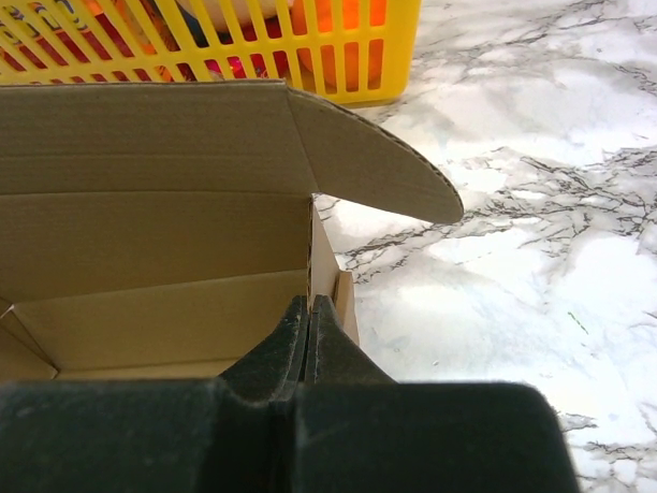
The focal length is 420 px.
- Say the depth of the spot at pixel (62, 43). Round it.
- 25 centimetres.
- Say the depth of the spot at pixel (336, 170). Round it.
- 13 centimetres.
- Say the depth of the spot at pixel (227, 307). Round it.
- 20 centimetres.
